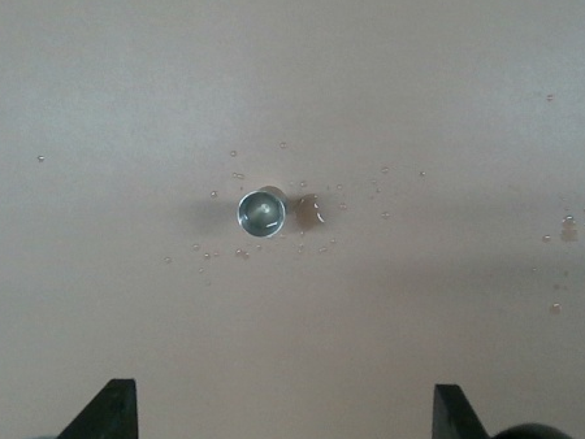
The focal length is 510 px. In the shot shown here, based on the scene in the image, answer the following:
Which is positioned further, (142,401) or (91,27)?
(142,401)

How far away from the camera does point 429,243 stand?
62.9 centimetres

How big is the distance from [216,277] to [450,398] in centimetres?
52.1

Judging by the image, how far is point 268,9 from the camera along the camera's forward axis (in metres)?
0.598

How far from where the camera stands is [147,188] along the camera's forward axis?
632mm

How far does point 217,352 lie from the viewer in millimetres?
657

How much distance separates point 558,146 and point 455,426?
0.582 m

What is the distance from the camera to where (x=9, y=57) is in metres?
0.615

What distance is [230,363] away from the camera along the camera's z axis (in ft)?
2.160

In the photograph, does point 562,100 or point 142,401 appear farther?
point 142,401

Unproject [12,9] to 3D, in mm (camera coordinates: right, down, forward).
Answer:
(-331, -248, 607)

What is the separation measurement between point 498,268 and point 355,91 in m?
0.287

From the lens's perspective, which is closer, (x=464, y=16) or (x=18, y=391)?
(x=464, y=16)

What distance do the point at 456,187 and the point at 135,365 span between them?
47.0cm

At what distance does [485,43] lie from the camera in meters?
0.594

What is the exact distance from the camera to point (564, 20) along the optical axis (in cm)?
58.7

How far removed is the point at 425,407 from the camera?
0.658 m

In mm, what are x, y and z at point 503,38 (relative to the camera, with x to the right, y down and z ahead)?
(255, -219, 592)

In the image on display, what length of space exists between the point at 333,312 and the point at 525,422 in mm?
302

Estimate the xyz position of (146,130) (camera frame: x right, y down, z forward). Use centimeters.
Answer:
(-17.7, -10.8, 62.2)

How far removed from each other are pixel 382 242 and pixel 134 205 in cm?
31.3
